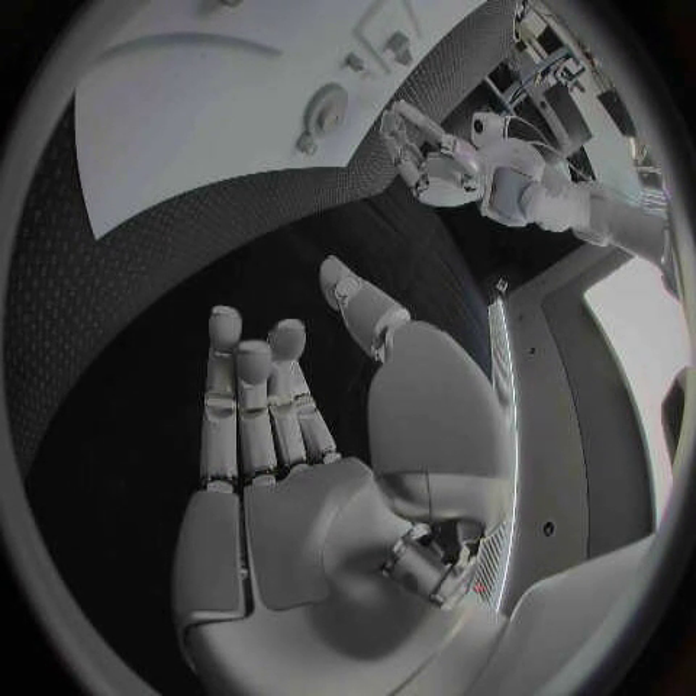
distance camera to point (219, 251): 0.241 m.
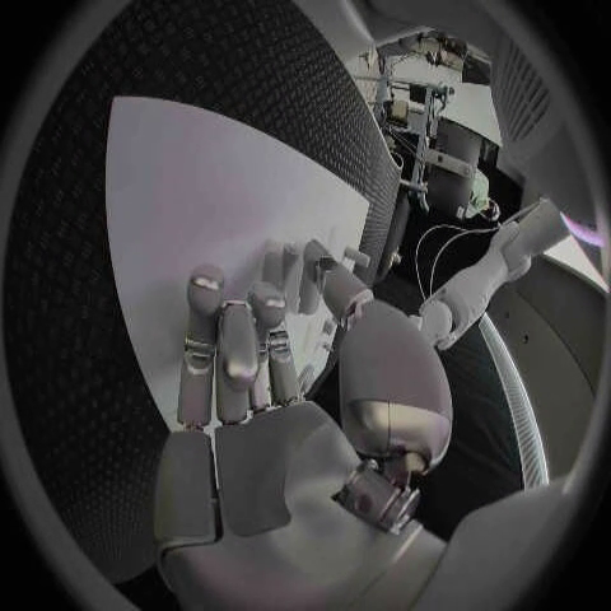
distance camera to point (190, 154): 0.068 m.
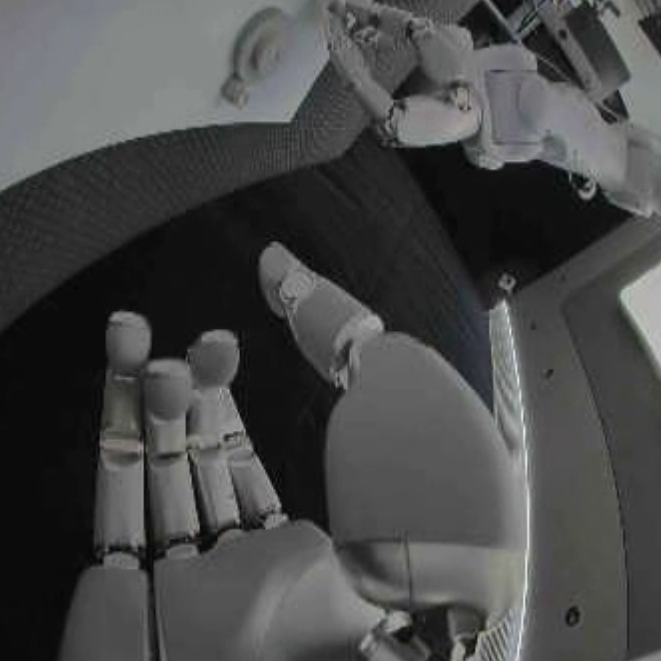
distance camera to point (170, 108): 0.168 m.
